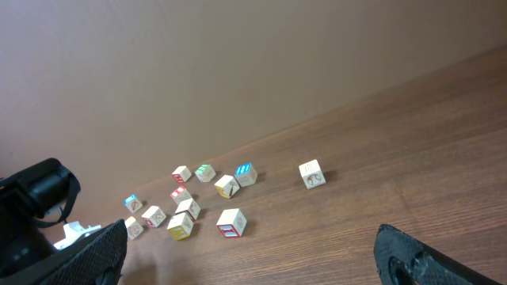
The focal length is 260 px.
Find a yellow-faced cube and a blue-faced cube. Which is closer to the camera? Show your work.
Yellow-faced cube: at (180, 226), depth ≈ 42.4 cm
Blue-faced cube: at (245, 174), depth ≈ 47.4 cm
Comparison: 42.4 < 47.4
Closer to the camera: yellow-faced cube
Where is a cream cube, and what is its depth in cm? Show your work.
Pixel: (231, 224)
Opposite edges: (225, 237), (238, 210)
Size in the image = √((238 - 225)² + (237 - 210)²) = 30 px
Real size ≈ 4.5 cm
Depth = focal length · real size / size in the image = 260 · 4.5 / 30 = 39.0 cm
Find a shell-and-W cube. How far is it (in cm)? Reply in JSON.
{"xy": [204, 172], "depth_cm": 56.9}
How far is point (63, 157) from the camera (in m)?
0.75
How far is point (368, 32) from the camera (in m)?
0.52
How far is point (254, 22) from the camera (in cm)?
53.5
